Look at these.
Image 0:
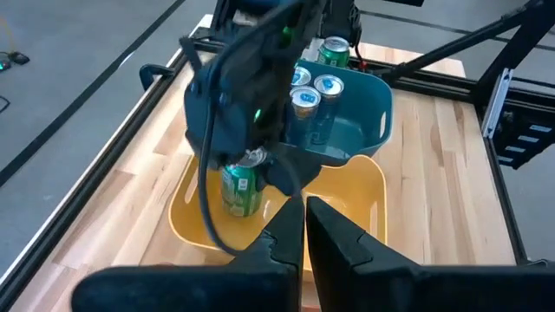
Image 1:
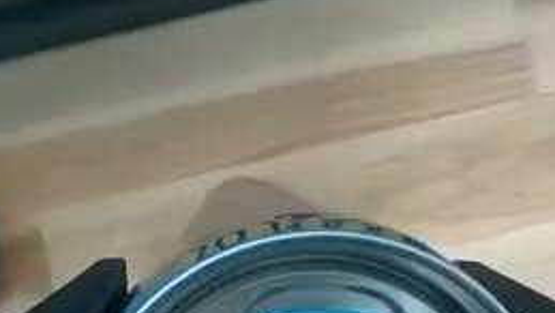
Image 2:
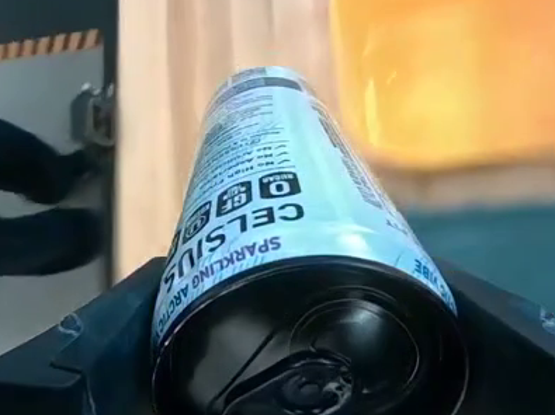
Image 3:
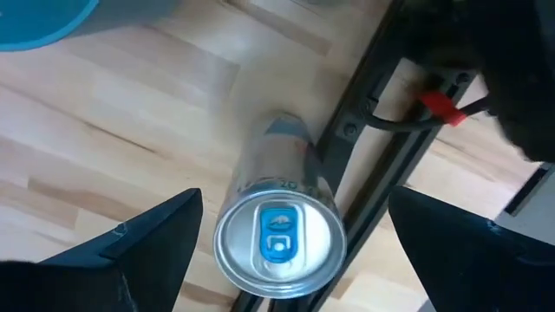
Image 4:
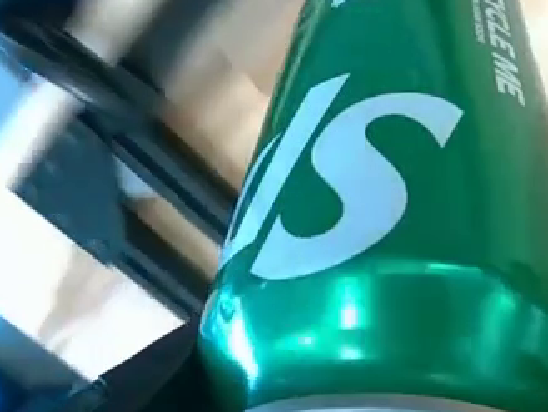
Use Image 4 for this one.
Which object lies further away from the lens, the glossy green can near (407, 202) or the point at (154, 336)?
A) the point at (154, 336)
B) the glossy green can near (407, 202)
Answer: A
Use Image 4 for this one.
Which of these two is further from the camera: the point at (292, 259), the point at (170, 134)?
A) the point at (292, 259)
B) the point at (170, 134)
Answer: B
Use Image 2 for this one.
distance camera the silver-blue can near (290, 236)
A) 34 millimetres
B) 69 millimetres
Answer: B
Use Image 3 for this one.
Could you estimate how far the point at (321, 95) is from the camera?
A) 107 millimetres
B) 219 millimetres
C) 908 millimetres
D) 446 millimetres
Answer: B
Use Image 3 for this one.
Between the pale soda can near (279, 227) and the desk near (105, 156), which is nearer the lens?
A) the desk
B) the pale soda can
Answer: B
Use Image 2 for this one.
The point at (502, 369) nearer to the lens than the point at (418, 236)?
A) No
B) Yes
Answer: B
